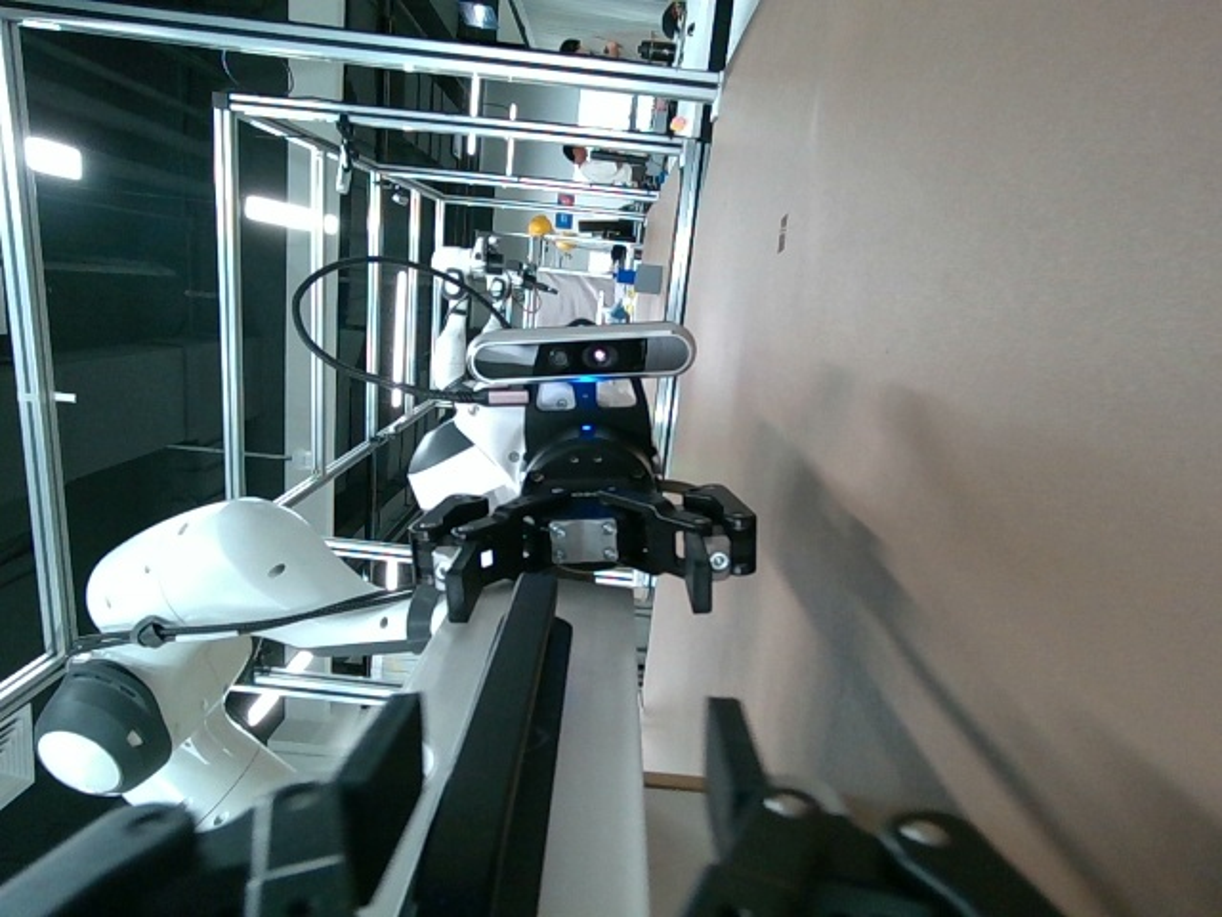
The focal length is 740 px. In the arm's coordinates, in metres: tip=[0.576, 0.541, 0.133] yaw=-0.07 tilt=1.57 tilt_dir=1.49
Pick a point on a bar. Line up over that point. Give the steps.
Bar: pixel (506, 746)
Spot straight below the gripper: (1156, 780)
Error right in the picture ≈ -0.011 m
Error up in the picture ≈ 0.010 m
Picture right, in the arm's axes = (cos(yaw), sin(yaw)) = (cos(-0.07), sin(-0.07)) = (0.998, -0.070)
Picture up, in the arm's axes = (-sin(yaw), cos(yaw)) = (0.070, 0.998)
Move = error right × picture right + error up × picture up = -0.011 × (0.998, -0.070) + 0.010 × (0.070, 0.998) = (-0.010, 0.011) m
Target = tip + move = (0.576, 0.541) + (-0.010, 0.011) = (0.566, 0.552) m
Length of the move = √((-0.010)² + 0.011²) = 0.015 m
Lined up before the move (within 0.02 m)? 0.015 < 0.02, so yes
